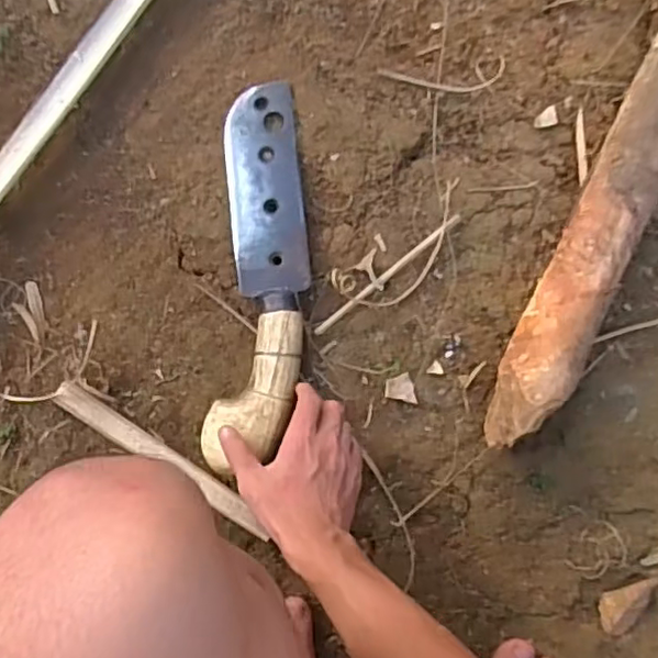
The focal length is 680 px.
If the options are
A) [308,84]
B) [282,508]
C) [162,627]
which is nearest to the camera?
[162,627]

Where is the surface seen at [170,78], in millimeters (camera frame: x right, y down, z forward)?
(-163, -249, 692)

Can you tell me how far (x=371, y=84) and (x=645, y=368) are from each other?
38.9 cm

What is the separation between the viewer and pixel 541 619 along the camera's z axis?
67.4 centimetres

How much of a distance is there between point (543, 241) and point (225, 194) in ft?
1.043

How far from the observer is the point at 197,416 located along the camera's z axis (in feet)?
2.123

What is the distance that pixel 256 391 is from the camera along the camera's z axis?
24.38 inches

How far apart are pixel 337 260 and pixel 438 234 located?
10.2 cm

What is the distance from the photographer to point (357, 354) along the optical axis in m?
0.672

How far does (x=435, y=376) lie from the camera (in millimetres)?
683

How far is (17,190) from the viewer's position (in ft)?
2.145

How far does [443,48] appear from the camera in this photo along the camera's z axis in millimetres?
723

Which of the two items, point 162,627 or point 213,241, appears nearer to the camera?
point 162,627

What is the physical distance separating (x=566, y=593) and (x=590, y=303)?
0.931 feet

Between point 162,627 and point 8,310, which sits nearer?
point 162,627

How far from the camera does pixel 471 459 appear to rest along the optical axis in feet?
2.220

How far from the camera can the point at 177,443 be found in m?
0.647

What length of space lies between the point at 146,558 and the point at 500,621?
1.798 feet

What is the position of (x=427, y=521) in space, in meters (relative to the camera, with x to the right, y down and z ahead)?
(0.095, 0.192, 0.673)

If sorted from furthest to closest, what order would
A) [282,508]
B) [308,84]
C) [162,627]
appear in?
[308,84] → [282,508] → [162,627]

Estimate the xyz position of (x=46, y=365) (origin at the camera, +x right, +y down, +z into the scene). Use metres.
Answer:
(-0.278, 0.037, 0.640)

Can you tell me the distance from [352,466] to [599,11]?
0.540 m

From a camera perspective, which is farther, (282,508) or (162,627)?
(282,508)
